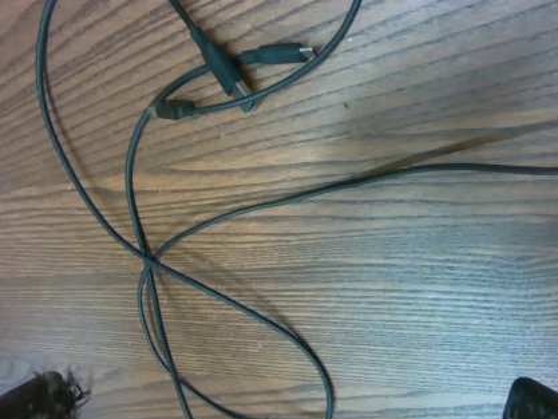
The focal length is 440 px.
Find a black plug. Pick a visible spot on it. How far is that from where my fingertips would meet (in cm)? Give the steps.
Where the fingertips would meet: pixel (295, 398), depth: about 9.5 cm
Black plug: pixel (270, 54), depth: about 21.7 cm
Ahead = object depth - fingertip depth = 21.7 - 9.5 = 12.2 cm
Right of the fingertips: about -1.2 cm
Down from the fingertips: about -12.7 cm
Total distance = sqrt(ahead^2 + right^2 + down^2) = sqrt(12.2^2 + (-1.2)^2 + (-12.7)^2) = 17.7 cm
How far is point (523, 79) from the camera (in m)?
0.19
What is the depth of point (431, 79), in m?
0.20
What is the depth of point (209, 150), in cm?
26.0
